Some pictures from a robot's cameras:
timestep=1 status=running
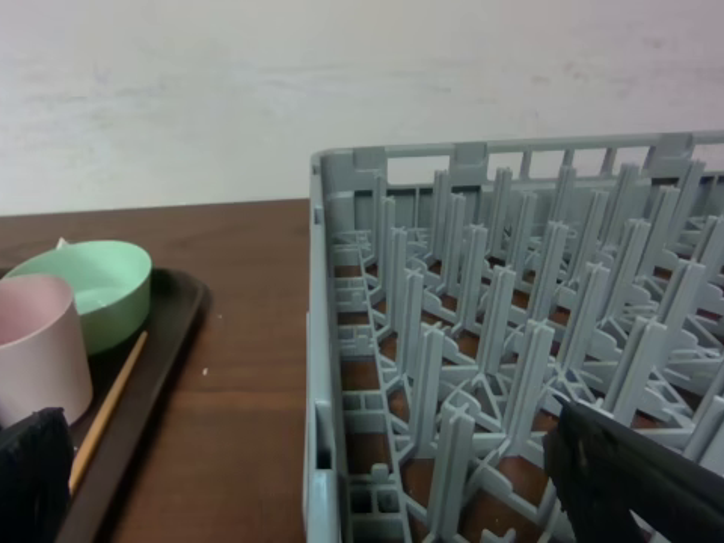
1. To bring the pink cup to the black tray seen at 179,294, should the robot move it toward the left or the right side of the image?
Right
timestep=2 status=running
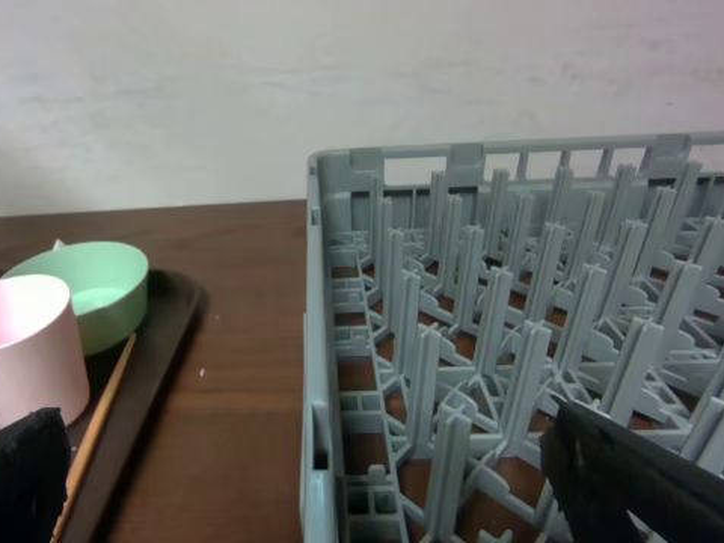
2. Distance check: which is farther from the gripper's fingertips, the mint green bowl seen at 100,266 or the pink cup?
The mint green bowl
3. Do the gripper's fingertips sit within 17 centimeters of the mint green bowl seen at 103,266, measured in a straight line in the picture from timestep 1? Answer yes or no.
No
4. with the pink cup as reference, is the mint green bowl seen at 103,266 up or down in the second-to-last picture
Up
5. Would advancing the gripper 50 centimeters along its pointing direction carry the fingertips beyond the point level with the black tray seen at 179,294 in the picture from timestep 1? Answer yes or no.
Yes
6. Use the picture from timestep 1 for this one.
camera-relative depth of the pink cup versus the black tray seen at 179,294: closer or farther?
Closer
